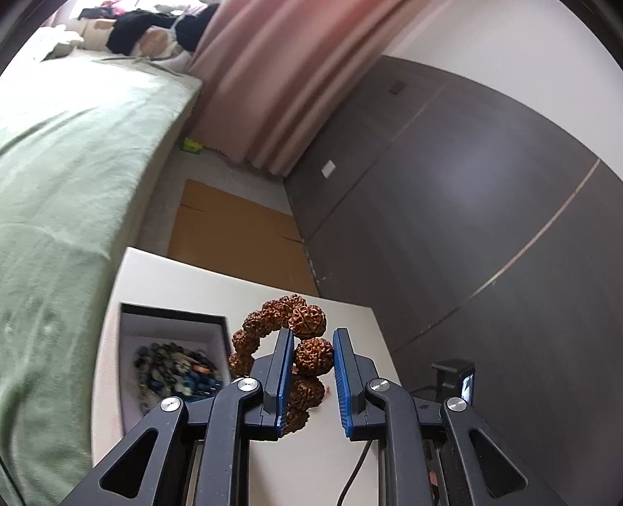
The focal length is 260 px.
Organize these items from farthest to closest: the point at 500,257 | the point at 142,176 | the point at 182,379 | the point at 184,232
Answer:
the point at 184,232 → the point at 500,257 → the point at 142,176 → the point at 182,379

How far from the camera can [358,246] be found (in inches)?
40.34

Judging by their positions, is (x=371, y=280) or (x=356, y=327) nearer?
(x=356, y=327)

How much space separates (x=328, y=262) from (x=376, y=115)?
0.79 metres

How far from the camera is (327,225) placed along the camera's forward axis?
1225 mm

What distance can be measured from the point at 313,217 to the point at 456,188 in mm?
769

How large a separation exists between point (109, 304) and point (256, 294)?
194mm

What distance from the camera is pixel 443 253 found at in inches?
28.27

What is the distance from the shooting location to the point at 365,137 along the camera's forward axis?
1162mm

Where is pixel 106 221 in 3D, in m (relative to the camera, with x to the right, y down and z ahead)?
(-0.275, -0.048, 0.259)

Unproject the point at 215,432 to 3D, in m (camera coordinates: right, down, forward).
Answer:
(-0.026, 0.048, 0.052)

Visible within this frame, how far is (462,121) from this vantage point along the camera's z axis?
2.417 feet

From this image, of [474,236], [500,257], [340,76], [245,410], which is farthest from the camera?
[340,76]

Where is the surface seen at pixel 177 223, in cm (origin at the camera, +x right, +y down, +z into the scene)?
(-53.7, -12.5, 91.9)

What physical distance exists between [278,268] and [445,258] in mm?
684

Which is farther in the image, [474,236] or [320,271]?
[320,271]

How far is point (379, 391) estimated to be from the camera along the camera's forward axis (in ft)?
0.24

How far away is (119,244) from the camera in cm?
28.9

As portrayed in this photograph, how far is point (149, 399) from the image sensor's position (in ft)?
0.53

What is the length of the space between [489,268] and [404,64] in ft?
3.85

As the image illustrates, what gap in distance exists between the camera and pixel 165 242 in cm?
82.0

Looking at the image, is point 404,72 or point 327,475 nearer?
point 327,475

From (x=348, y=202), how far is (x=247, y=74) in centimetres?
91.7
